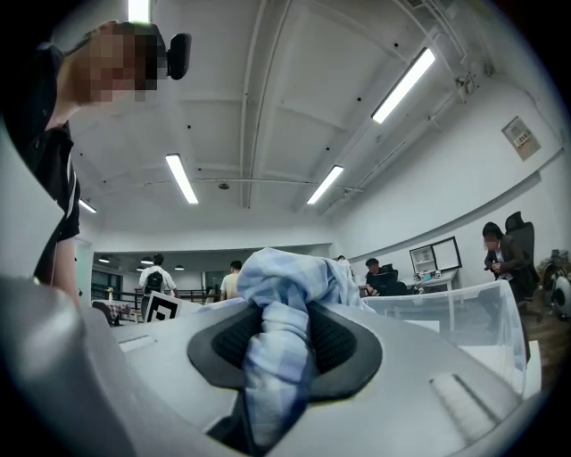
Query: closer one? the spot at pixel column 266, row 131 / the spot at pixel column 230, row 240
Result: the spot at pixel column 266, row 131
Query: Distance, the spot at pixel column 229, row 131 to the spot at pixel column 172, row 252?
Result: 3.15 meters
Query: camera to the spot at pixel column 304, row 182 longer than camera to the spot at pixel column 229, row 131? Return a boolean.
Result: true
Query: Which is farther away in this picture, the spot at pixel column 371, row 164 or the spot at pixel column 172, row 252?
Result: the spot at pixel column 172, row 252
Query: Report the depth value at the spot at pixel column 176, row 233.
Result: 2.97 meters
Query: how far between the spot at pixel column 176, row 233 and the spot at pixel column 266, row 131
Result: 3.24 meters
Query: What distance is there between the spot at pixel column 304, row 182 and the spot at pixel column 371, row 164?
Result: 1.54 meters
